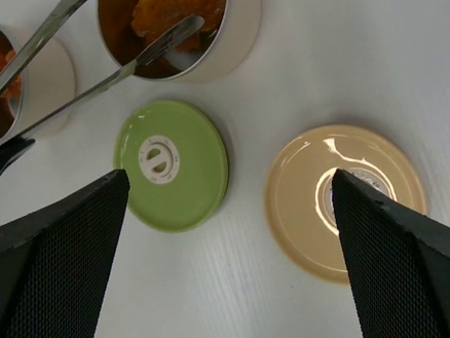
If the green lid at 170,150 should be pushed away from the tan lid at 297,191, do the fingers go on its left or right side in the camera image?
Right.
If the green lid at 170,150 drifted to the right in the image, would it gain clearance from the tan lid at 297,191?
No.
